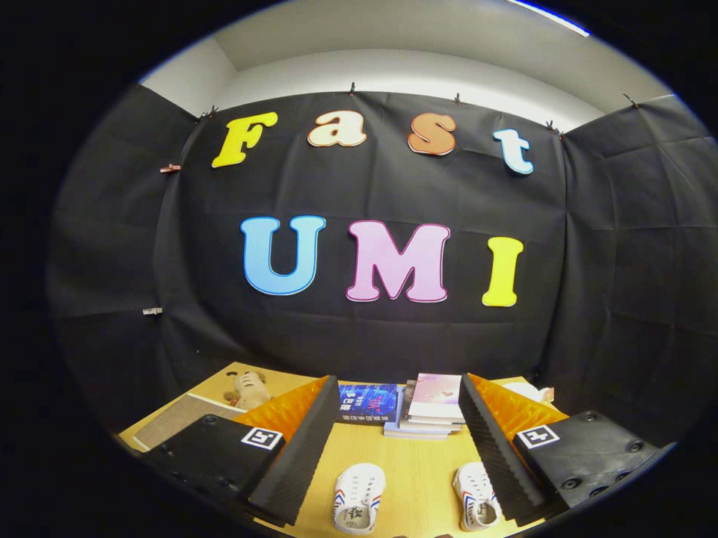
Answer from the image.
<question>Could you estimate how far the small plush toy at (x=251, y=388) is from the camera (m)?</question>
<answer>In this image, the depth of the small plush toy at (x=251, y=388) is roughly 0.604 meters.</answer>
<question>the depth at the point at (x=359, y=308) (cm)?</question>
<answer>The camera is separated from the point at (x=359, y=308) by 89.6 centimeters.</answer>
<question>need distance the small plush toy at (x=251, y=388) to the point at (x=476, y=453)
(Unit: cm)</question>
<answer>The straight-line distance between the small plush toy at (x=251, y=388) and the point at (x=476, y=453) is 63.8 centimeters.</answer>
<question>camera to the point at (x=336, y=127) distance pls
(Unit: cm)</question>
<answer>Looking through the camera, the point at (x=336, y=127) is about 92.0 centimeters away.</answer>
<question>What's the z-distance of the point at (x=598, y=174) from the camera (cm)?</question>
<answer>The z-distance from the camera to the point at (x=598, y=174) is 67.2 centimeters.</answer>
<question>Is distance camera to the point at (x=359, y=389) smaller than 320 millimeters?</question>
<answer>Nope</answer>
